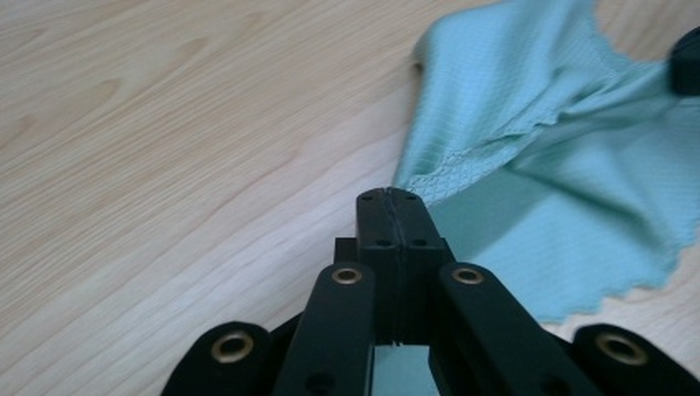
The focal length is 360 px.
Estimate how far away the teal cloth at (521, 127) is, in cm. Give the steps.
Real size ≈ 13.7 cm
Endpoints: (419, 43), (675, 254)
Apparent size = √((675 − 419)² + (254 − 43)²) = 332 px
Distance from the camera = focal length × real size / apparent size = 360 × 13.7 / 332 = 14.9 cm
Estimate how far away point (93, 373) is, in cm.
12.1
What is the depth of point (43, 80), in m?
0.184
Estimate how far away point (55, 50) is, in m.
0.194
